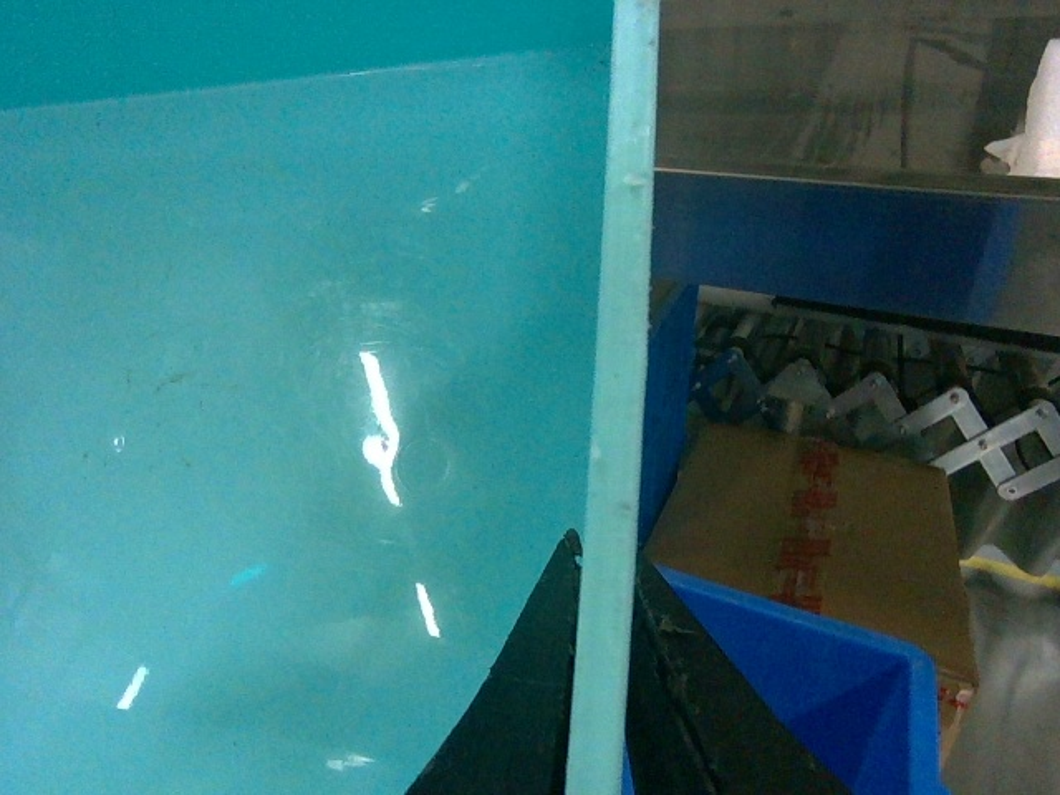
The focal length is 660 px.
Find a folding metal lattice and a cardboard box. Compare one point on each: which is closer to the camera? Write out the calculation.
Folding metal lattice: at (987, 443), depth ≈ 98.9 cm
Cardboard box: at (812, 530), depth ≈ 87.9 cm
Compare the depths: 87.9 < 98.9
Closer: cardboard box
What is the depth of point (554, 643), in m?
0.075
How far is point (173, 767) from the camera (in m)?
0.165
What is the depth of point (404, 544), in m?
0.162
